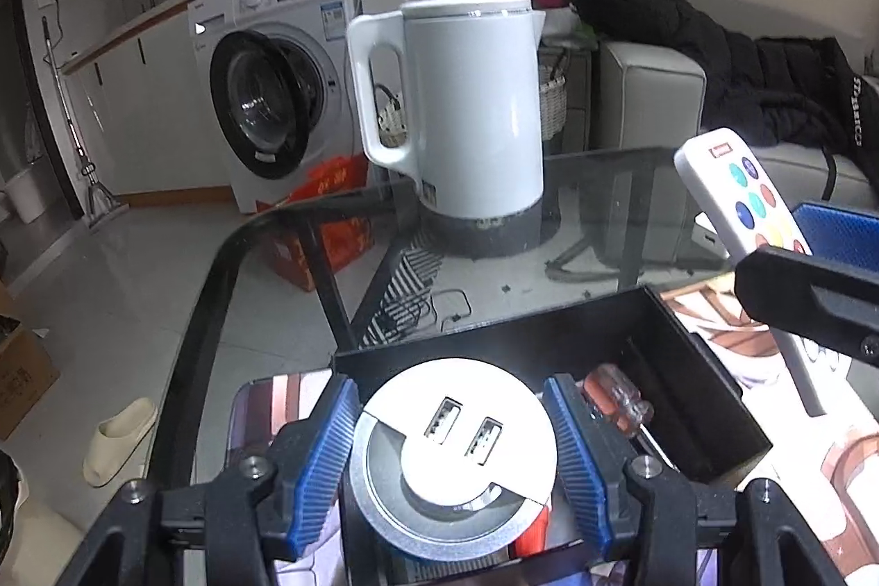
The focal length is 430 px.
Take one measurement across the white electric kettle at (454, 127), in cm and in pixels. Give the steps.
Actual span ~ 18.7 cm
Edges: (359, 132), (540, 124)
Span in pixels = sqrt((540 - 359)**2 + (132 - 124)**2) = 181 px
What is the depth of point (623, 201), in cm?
44.7
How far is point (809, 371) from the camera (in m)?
0.077
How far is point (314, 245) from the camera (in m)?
0.439
